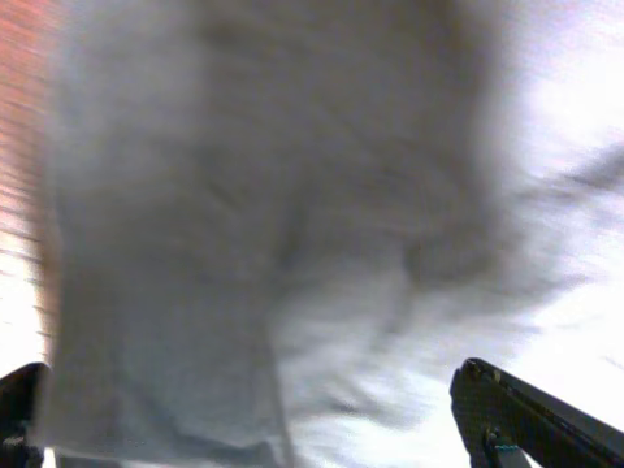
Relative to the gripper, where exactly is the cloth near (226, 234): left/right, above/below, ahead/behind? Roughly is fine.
0.01 metres left, then 0.02 metres up, then 0.05 metres forward
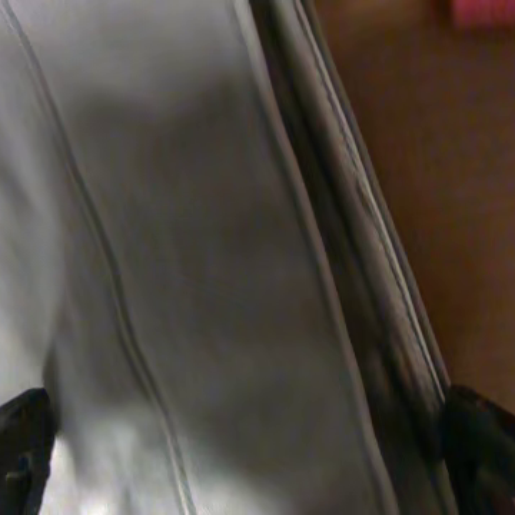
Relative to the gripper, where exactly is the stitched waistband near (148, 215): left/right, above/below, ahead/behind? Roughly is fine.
0.02 metres left, then 0.04 metres up, then 0.02 metres forward
